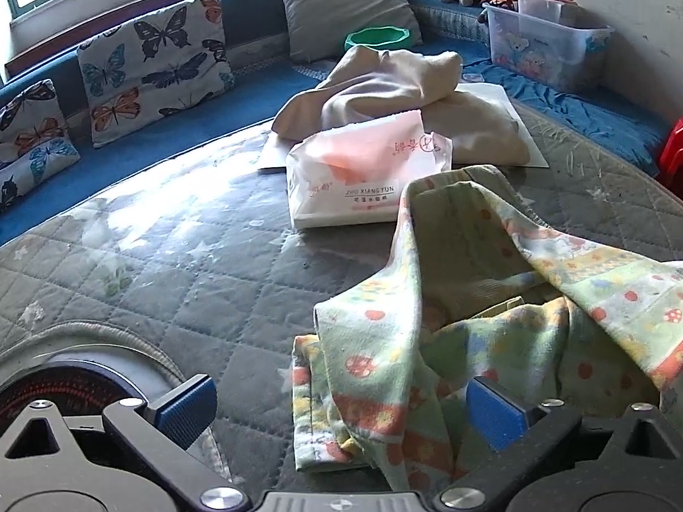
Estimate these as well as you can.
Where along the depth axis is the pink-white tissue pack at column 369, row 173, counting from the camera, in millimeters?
299 mm
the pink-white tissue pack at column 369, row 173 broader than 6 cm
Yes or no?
yes
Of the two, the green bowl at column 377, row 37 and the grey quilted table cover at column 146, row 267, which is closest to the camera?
the grey quilted table cover
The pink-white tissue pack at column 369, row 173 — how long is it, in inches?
5.2 in
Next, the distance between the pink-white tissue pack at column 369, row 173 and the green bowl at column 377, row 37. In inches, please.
58.3 in
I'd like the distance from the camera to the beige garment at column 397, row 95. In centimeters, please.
39.1 cm
